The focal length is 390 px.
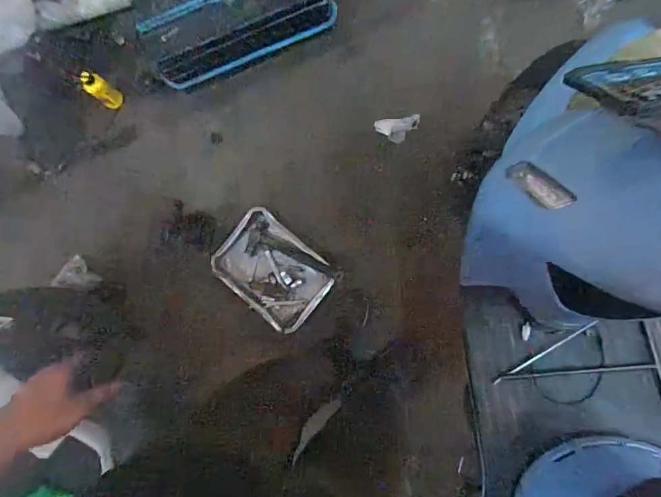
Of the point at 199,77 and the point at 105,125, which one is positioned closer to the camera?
the point at 199,77

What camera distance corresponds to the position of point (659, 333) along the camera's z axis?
0.761m

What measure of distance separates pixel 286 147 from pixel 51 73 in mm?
766

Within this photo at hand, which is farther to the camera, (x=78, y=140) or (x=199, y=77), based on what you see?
(x=78, y=140)

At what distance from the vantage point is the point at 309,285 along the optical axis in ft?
3.968

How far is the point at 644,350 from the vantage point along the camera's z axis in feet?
2.530

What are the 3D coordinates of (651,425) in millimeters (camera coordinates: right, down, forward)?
(634, 350, 766)

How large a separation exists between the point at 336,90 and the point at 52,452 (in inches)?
45.80

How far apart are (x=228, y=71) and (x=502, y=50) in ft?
2.644

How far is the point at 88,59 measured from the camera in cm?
122.7

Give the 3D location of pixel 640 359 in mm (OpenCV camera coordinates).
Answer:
(616, 220, 770)

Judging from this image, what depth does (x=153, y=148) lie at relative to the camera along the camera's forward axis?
4.216 feet

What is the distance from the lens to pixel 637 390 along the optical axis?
77.5 centimetres

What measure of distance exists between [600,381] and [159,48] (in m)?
1.377

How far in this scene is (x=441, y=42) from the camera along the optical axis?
1165mm

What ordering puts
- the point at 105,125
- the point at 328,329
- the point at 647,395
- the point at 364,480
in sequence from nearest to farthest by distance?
the point at 647,395 → the point at 364,480 → the point at 328,329 → the point at 105,125

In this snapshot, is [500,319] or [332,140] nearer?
[500,319]

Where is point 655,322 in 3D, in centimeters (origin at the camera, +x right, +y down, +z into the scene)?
(63.5, 14.4, 75.6)

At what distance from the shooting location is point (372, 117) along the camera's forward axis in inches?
47.43

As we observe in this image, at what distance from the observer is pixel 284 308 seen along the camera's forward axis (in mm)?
1214

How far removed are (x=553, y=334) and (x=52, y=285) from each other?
143.0cm

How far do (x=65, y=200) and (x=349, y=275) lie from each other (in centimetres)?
104.1

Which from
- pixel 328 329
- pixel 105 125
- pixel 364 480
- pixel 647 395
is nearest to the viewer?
pixel 647 395
